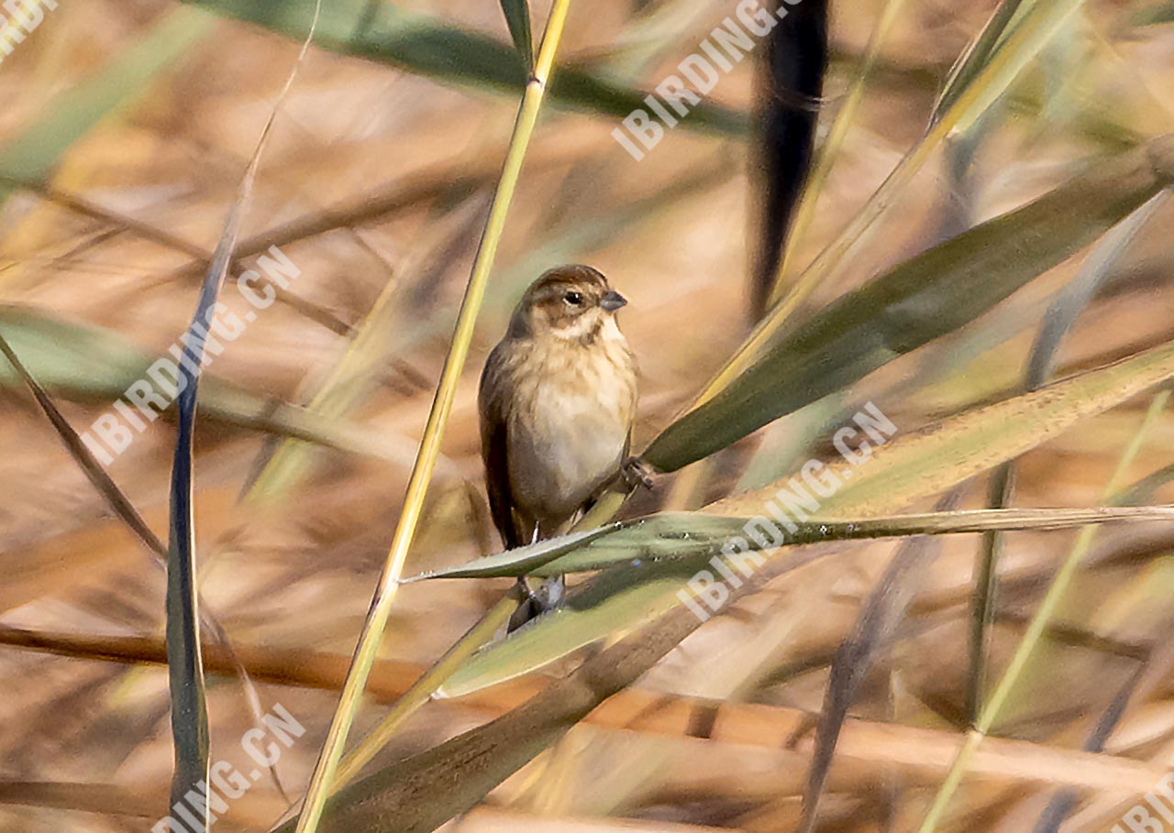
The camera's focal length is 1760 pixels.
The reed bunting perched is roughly 5.0 cm across.
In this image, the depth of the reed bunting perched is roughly 57.2 cm.
